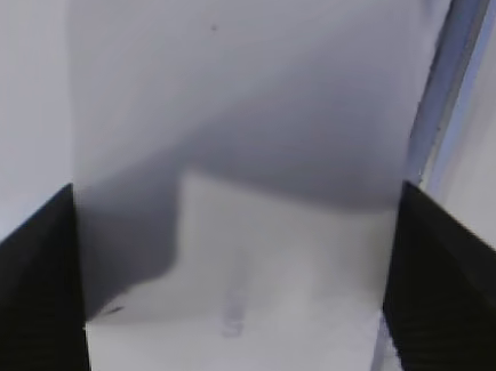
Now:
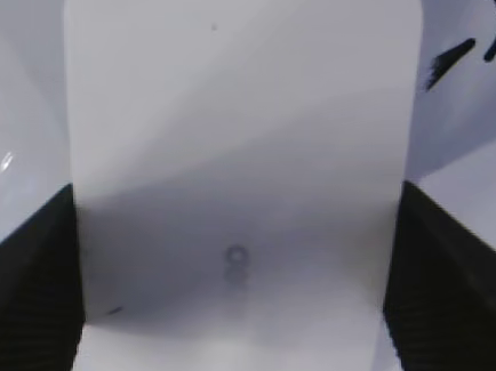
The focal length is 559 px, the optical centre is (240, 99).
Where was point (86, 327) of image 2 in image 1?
moved
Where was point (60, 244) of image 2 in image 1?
on the gripper
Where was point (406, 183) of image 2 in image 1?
on the gripper
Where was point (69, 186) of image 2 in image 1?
on the gripper
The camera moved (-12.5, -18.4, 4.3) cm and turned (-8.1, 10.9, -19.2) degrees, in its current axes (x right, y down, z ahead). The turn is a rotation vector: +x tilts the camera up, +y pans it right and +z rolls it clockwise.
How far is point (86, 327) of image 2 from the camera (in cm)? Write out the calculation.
Match in image 1: it moved, so can't triangulate
Estimated depth ≈ 11.3 cm
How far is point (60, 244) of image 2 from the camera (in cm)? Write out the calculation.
Match in image 1: it moves with the camera, so can't triangulate
Estimated depth ≈ 9.6 cm
